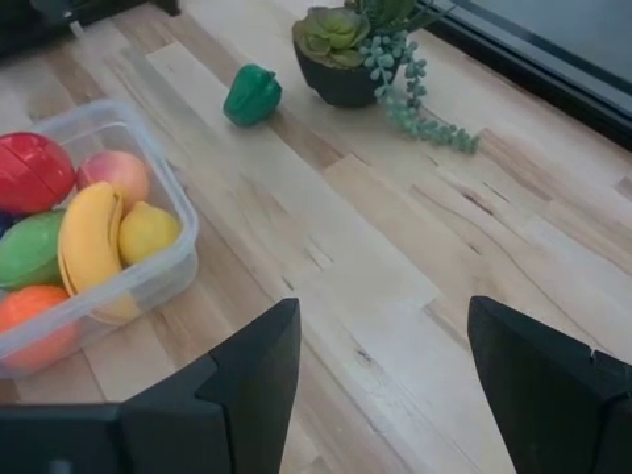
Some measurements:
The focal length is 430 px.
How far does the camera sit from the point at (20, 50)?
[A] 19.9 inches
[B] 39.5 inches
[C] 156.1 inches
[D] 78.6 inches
[A] 19.9 inches
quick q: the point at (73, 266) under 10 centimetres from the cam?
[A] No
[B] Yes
[A] No
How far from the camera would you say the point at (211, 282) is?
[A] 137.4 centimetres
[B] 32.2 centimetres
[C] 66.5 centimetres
[B] 32.2 centimetres
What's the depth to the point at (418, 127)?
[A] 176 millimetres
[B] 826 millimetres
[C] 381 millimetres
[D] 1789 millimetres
[C] 381 millimetres
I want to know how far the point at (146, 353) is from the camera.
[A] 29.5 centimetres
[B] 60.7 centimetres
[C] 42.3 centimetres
[A] 29.5 centimetres
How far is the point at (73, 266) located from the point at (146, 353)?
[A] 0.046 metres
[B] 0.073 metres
[B] 0.073 metres
